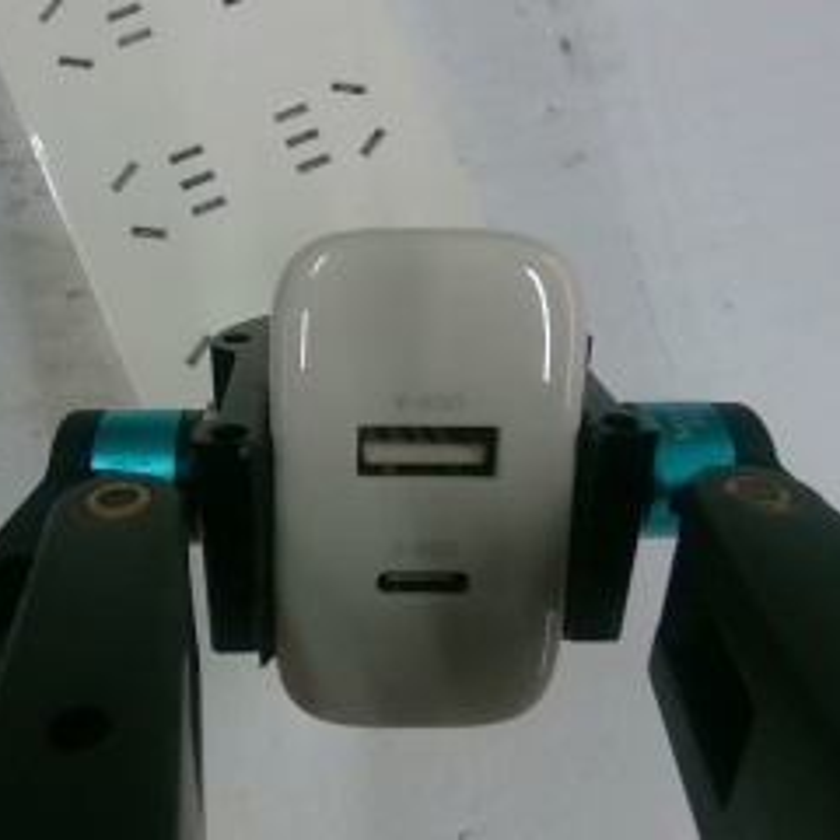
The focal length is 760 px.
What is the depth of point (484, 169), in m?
0.202
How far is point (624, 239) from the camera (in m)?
0.203
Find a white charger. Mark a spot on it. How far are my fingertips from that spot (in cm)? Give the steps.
Where the fingertips would meet: pixel (391, 463), depth ≈ 11.2 cm
White charger: pixel (428, 470), depth ≈ 9.0 cm
Forward = object depth - fingertip depth = 9.0 - 11.2 = -2.2 cm
Right of the fingertips ≈ 0.3 cm
Down from the fingertips ≈ 0.0 cm
Total distance = √(forward² + right² + down²) = √((-2.2)² + 0.3² + 0.0²) = 2.2 cm
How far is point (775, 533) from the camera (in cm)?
7.1
